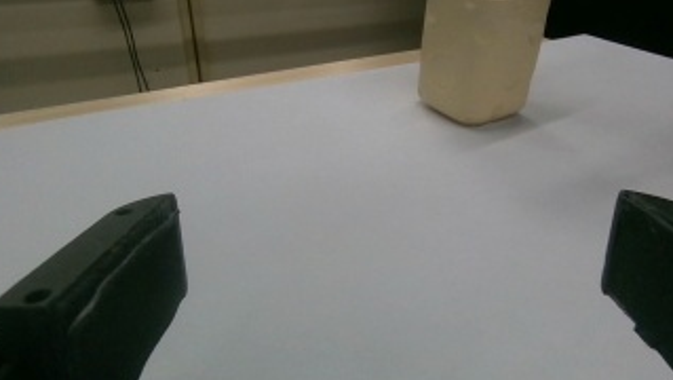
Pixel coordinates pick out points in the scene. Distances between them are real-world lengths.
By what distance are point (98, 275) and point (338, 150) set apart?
0.981ft

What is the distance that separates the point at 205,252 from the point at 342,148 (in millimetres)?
145

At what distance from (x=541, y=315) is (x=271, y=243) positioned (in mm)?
147

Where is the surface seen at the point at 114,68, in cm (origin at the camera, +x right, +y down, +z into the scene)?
(-66.2, -36.3, 137.6)

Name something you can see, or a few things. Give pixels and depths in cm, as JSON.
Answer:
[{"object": "cup", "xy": [482, 51], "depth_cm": 35.4}]

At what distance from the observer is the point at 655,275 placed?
8.2 centimetres

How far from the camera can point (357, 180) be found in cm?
32.3

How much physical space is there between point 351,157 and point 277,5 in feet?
4.520

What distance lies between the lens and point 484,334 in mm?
211

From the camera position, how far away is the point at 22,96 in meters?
1.283

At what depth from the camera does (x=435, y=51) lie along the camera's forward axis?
0.389m

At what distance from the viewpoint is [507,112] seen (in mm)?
401

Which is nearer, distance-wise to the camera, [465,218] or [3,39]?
[465,218]

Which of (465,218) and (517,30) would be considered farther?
(517,30)

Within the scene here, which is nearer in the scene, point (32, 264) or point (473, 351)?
point (473, 351)

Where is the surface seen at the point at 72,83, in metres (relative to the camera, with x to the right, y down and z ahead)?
(-0.764, -0.310, 1.335)

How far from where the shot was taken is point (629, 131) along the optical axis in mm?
396

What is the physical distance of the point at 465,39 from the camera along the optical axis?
35.7cm
